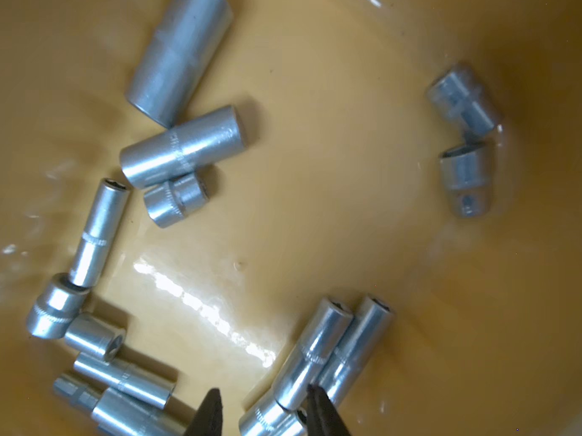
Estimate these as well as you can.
As seen in the picture, which way should the gripper move horizontally to make room between itself and the slim socket @ (111, 193)? Right.
Tell me: left or right, which way does the smooth silver socket @ (207, 138) have to move in this photo to be in line with the gripper? Right.
Is the gripper's fingertip position short of the smooth silver socket @ (207, 138) after moving 80 millimetres forward? Reply YES or NO. NO.
To steer the gripper toward the slim socket @ (111, 193), which vertical direction in the image is correct? Up.
